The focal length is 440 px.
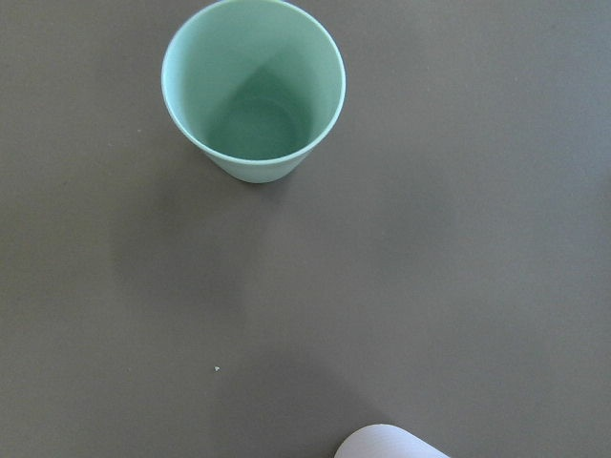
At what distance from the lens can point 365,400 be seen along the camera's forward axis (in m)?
0.257

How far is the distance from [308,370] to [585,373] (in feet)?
0.559

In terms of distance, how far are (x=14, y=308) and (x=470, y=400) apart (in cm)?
26.5

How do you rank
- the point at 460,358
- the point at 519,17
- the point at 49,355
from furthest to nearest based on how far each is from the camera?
1. the point at 519,17
2. the point at 460,358
3. the point at 49,355

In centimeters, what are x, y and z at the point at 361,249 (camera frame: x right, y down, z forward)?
(3.3, 1.1, 26.6)

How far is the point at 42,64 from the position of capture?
26.0 cm

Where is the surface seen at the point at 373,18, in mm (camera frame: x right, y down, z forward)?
(43, -136, 283)

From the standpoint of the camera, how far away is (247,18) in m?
0.197

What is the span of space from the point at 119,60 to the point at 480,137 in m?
0.226

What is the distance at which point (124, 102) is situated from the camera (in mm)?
262

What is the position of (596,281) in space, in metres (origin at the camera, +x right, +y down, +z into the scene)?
(0.182, 0.031, 0.278)

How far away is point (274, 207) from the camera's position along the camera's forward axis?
0.264 meters

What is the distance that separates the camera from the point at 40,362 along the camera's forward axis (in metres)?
0.242

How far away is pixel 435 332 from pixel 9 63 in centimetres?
29.7

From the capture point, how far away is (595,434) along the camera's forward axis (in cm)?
26.7

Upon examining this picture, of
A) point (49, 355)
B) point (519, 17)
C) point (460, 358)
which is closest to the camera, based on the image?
point (49, 355)

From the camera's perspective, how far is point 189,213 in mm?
259

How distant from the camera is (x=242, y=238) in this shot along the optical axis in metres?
0.260

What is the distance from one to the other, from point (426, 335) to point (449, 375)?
27 mm

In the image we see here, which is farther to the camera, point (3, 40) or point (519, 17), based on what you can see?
point (519, 17)

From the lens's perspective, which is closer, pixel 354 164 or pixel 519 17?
pixel 354 164

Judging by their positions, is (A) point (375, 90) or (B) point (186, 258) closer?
(B) point (186, 258)

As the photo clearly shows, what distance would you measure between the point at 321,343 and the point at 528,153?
17.8 cm
